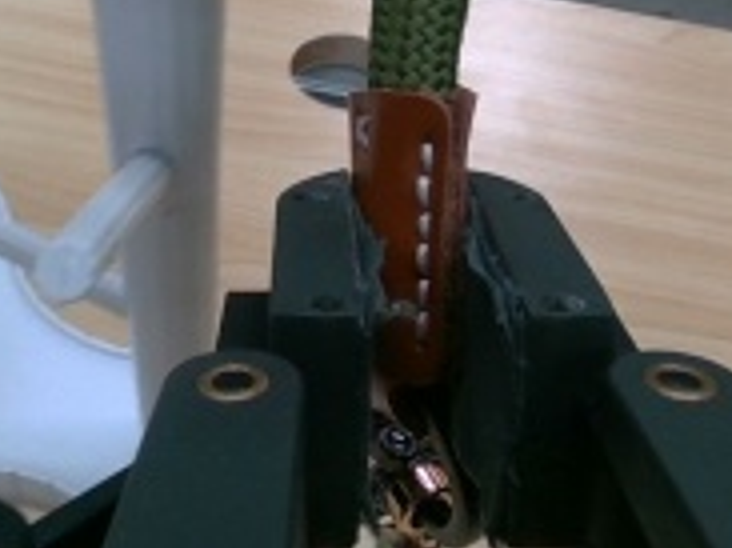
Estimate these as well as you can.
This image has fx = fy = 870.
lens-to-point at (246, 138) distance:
341 mm
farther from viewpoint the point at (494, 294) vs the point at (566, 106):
the point at (566, 106)
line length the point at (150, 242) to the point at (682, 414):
115 mm
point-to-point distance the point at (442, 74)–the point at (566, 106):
304 mm
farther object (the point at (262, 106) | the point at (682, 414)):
the point at (262, 106)
